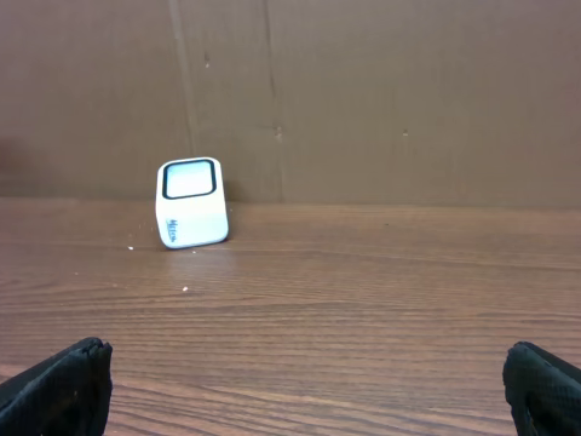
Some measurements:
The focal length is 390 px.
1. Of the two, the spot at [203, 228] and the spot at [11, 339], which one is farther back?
The spot at [203, 228]
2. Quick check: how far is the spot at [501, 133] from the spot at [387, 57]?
19.3 cm
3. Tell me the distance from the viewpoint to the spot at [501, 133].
53.2 cm
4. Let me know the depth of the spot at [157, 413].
30.5 cm
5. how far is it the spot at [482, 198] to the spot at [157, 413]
51.0 cm
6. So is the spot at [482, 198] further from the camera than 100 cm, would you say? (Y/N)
N
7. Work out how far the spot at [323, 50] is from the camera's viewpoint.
54.4 cm
